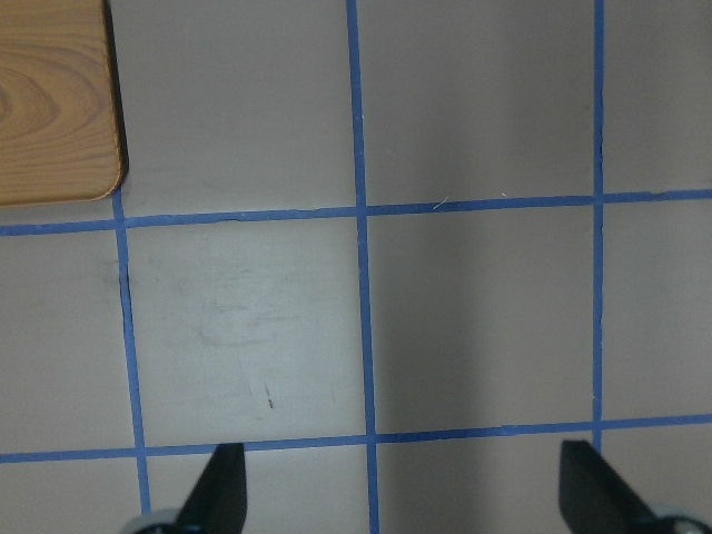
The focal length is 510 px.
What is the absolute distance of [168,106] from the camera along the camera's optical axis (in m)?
0.503

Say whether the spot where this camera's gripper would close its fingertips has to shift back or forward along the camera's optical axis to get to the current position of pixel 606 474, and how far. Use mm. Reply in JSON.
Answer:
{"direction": "back", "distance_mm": 36}

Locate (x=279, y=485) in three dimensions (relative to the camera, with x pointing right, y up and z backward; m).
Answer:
(-0.086, -0.233, -0.545)

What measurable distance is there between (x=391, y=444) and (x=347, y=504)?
3.18 inches

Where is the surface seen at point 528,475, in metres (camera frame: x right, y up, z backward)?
(0.180, -0.225, -0.551)

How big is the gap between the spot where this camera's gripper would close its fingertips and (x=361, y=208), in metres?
0.376

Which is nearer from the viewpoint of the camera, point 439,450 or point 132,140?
point 132,140

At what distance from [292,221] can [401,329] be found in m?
0.157

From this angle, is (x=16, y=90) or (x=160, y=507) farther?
(x=160, y=507)

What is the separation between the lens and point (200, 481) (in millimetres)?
124

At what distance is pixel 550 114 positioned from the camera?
0.512 m

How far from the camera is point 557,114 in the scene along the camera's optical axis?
0.513 metres

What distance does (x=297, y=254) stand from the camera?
20.49 inches

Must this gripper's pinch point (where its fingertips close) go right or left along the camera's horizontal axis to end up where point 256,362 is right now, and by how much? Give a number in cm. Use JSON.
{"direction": "left", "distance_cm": 11.9}

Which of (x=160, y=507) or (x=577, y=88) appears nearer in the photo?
(x=577, y=88)

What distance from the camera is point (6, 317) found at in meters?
0.519

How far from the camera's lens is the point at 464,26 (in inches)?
19.76

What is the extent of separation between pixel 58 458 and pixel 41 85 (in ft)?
1.244

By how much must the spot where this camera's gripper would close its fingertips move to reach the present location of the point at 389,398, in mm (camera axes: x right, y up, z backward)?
(19, -80, -378)

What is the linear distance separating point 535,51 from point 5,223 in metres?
0.552

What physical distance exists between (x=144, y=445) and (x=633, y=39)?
645 mm

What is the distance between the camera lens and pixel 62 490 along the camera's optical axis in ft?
1.770

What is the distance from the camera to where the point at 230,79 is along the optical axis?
0.502 meters

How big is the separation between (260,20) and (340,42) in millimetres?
80

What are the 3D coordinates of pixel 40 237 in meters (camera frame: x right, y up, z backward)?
(-0.320, 0.029, -0.512)
